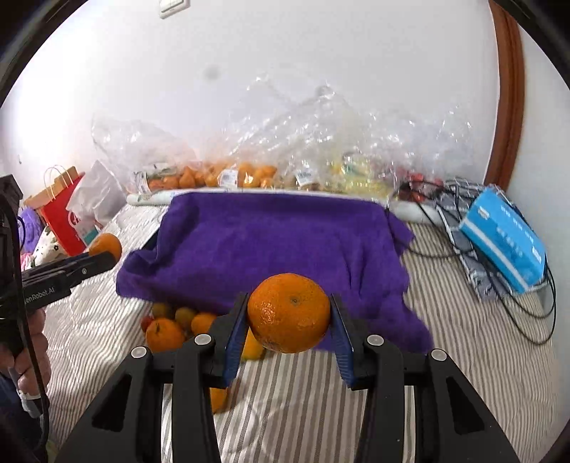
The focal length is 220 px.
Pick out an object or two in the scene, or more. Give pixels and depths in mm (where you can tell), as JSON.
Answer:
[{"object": "blue tissue pack", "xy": [504, 237]}, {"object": "striped bed cover", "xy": [321, 410], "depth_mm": 146}, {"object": "purple towel", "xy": [278, 246], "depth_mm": 298}]

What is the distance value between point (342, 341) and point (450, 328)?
0.197 m

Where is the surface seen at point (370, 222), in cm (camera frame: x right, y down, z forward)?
(11.6, -2.9, 29.7)

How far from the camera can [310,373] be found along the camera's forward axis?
174 mm

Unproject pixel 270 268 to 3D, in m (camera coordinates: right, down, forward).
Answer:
(-0.023, 0.032, 0.269)

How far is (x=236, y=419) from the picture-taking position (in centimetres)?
14.1

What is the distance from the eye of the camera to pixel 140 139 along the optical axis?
315mm

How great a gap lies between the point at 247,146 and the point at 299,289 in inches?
14.99

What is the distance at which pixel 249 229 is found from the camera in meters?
0.329

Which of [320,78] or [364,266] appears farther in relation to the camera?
[320,78]

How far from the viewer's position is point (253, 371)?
7.01 inches

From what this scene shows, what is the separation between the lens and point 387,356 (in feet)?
0.215

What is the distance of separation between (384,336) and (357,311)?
4.8 cm

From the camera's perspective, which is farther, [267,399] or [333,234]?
[333,234]

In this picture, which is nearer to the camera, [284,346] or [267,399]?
[284,346]

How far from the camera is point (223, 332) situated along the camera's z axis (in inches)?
3.22

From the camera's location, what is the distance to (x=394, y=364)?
0.061 m

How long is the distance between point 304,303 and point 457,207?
0.339m
